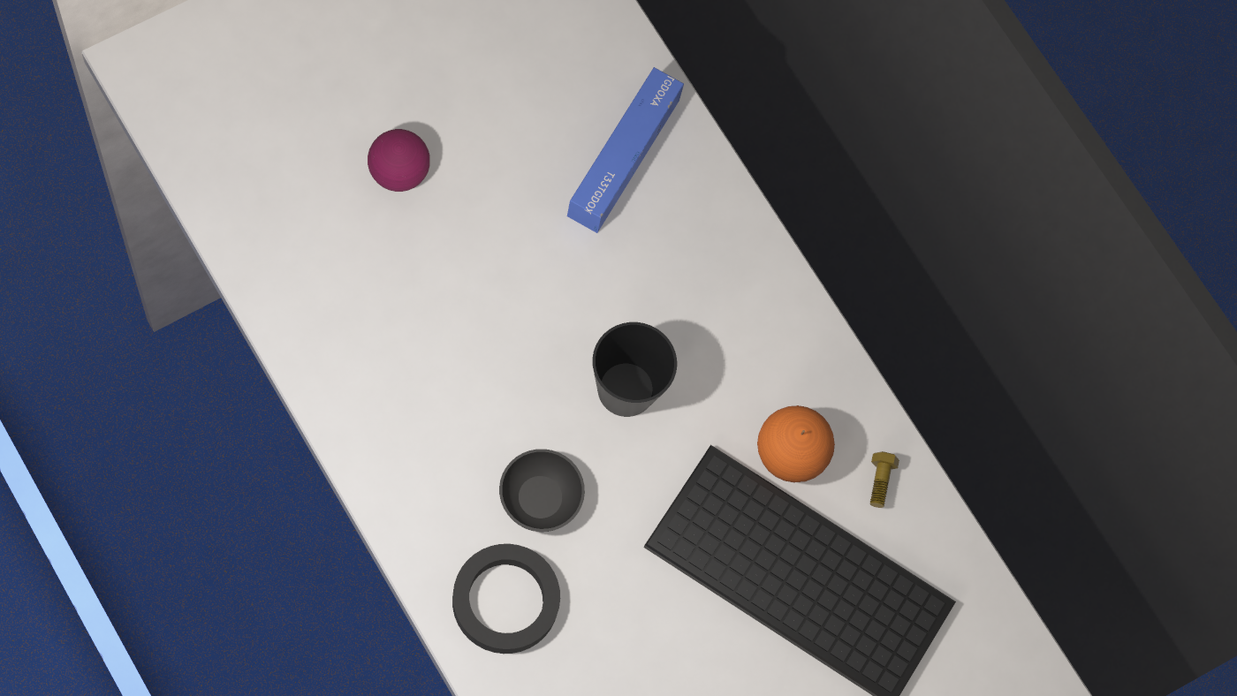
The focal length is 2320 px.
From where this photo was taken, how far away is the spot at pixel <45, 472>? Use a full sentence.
The distance from the camera to the spot at pixel <45, 472> is 3.30 m.
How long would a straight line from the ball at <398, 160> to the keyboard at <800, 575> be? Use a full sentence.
The distance from the ball at <398, 160> to the keyboard at <800, 575> is 0.60 m.
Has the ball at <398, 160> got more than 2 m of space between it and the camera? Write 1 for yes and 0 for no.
1
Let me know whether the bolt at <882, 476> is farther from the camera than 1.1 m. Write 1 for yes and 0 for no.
1
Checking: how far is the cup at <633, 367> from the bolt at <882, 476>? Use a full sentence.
The direct distance between the cup at <633, 367> and the bolt at <882, 476> works out to 0.29 m.
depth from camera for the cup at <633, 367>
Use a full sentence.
From the viewpoint of this photo, the cup at <633, 367> is 2.46 m away.
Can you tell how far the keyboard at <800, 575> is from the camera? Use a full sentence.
Seen from the camera, the keyboard at <800, 575> lies at a depth of 2.39 m.
